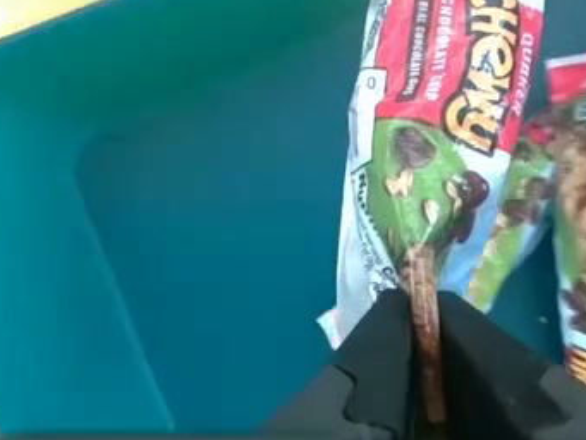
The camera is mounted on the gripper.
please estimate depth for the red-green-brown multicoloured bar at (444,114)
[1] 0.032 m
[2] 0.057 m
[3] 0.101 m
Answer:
3
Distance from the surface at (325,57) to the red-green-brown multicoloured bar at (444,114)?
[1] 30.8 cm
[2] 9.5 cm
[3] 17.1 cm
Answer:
2
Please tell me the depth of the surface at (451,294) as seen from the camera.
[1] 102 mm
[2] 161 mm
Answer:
1
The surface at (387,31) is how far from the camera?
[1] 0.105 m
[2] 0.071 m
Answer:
1
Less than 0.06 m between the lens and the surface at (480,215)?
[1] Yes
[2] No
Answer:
2
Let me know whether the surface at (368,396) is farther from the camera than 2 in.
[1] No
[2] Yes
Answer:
2
